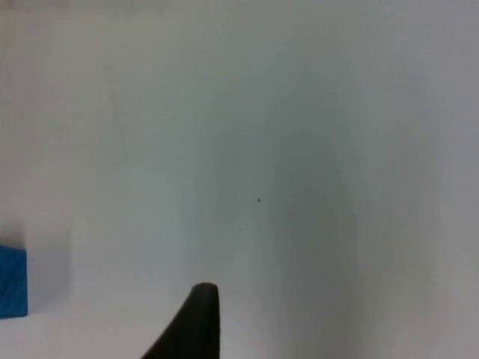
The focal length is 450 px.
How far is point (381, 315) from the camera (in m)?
0.337
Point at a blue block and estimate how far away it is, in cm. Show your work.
Pixel: (13, 281)
Endpoints: (13, 247), (13, 317)
Apparent size = 317 - 247 = 70 px
Actual size ~ 5.0 cm
Depth = focal length * actual size / apparent size = 450 * 5.0 / 70 = 32.1 cm
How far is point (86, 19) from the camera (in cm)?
39.6
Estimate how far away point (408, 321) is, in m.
0.335
